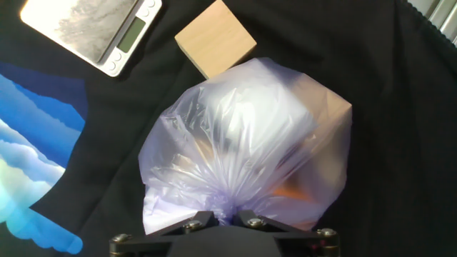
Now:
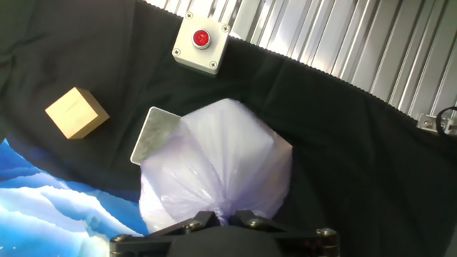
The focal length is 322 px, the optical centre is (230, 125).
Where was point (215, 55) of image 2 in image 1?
out of view
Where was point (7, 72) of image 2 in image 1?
out of view
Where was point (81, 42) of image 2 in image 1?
out of view
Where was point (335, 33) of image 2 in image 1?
out of view
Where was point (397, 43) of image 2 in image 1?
out of view
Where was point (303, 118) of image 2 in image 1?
[296, 13]
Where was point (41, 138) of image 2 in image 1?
out of view
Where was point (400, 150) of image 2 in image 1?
[431, 92]
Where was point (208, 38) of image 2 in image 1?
out of view
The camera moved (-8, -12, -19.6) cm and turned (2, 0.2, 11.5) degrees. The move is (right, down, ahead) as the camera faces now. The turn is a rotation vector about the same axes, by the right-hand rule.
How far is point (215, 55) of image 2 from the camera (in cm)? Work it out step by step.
Match in image 1: out of view, so can't triangulate
Estimated depth ≈ 50.0 cm
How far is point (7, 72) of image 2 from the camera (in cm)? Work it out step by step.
Match in image 1: out of view, so can't triangulate
Estimated depth ≈ 56.1 cm
